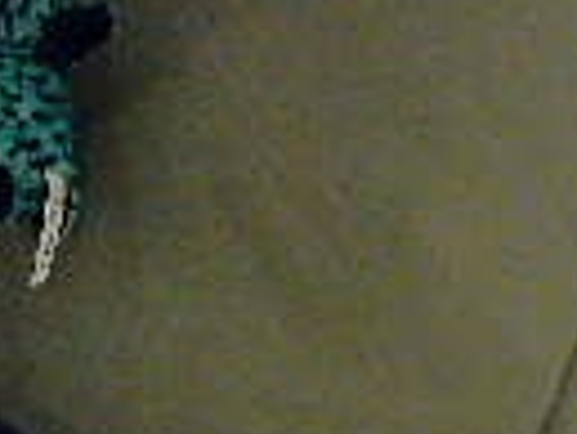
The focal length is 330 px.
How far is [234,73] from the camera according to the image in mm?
208

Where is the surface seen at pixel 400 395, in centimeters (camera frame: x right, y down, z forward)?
(8.3, 14.5, 23.8)

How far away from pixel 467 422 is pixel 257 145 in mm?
305

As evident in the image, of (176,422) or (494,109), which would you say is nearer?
(176,422)

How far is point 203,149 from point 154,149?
1.16 inches

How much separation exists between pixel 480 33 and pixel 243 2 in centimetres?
19.3

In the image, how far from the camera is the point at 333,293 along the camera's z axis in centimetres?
22.5

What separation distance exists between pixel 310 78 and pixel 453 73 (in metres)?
0.117

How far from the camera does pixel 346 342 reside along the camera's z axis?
0.228m

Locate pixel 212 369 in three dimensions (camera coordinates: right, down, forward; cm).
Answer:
(-5.4, 9.7, 21.4)

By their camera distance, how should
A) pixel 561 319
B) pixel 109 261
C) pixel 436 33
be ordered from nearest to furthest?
pixel 109 261
pixel 436 33
pixel 561 319

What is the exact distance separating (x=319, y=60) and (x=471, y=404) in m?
0.320

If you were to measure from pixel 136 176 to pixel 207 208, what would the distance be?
0.047m

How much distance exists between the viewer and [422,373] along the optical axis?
0.240 m

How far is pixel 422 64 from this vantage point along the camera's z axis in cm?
22.8

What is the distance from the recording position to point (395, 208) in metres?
0.229

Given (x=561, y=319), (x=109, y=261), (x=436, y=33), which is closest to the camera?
(x=109, y=261)

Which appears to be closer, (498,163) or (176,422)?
(176,422)

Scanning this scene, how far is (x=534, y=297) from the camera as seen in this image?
0.259 metres

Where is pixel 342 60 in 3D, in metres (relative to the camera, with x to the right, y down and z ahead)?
(0.031, -0.107, 0.218)

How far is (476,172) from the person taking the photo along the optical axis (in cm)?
24.0

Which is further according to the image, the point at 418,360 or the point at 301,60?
the point at 418,360

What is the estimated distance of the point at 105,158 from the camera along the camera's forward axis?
7.78 inches
